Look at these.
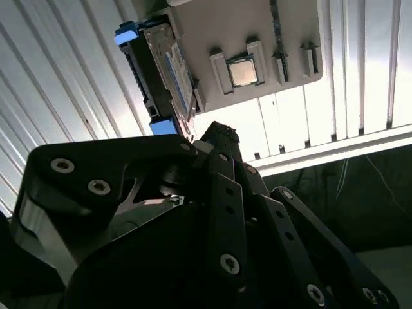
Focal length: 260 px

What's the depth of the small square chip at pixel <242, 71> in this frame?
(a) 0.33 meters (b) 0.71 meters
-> (a)
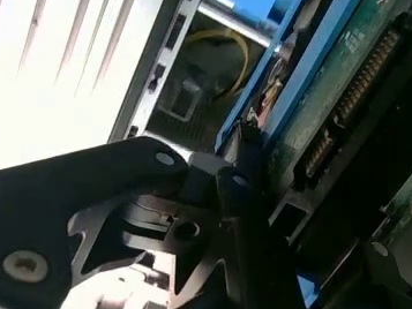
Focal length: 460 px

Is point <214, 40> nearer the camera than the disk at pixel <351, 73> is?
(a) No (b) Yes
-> (a)
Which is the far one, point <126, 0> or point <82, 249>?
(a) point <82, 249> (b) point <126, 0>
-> (b)
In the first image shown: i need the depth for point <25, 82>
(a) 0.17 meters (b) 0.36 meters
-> (b)
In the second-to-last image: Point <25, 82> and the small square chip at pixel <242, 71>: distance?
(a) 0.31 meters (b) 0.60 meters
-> (a)
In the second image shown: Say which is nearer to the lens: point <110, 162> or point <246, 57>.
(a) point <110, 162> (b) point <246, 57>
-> (a)
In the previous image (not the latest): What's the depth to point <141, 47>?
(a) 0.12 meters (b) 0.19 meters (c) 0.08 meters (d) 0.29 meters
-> (b)
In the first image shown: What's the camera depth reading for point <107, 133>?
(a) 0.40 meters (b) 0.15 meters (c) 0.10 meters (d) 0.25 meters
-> (a)
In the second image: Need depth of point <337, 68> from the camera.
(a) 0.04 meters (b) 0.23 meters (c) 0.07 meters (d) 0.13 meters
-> (d)
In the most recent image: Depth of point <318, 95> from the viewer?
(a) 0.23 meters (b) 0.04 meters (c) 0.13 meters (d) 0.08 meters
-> (c)
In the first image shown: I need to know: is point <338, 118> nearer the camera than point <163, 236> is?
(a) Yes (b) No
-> (b)
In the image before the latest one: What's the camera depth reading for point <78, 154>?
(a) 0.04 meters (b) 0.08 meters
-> (b)
